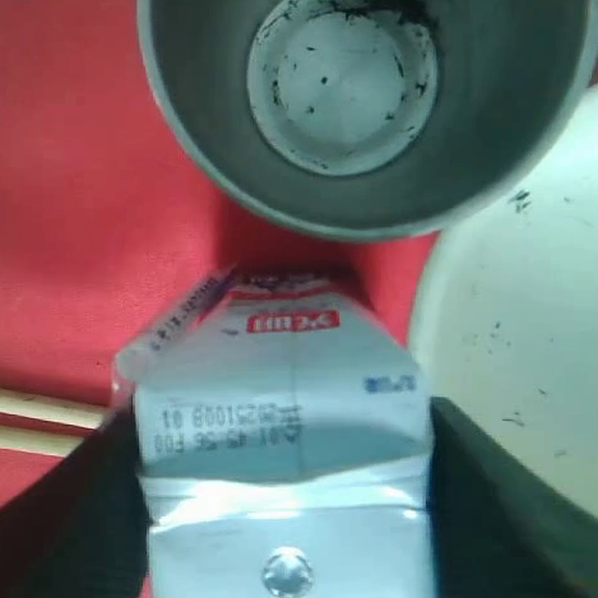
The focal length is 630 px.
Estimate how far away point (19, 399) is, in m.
0.20
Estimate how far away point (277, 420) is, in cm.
9.2
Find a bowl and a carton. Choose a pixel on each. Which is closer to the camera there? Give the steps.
Bowl: at (569, 332), depth ≈ 18.7 cm
Carton: at (282, 383), depth ≈ 9.2 cm
Compare the depths: 9.2 < 18.7
Closer to the camera: carton
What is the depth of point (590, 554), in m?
0.07
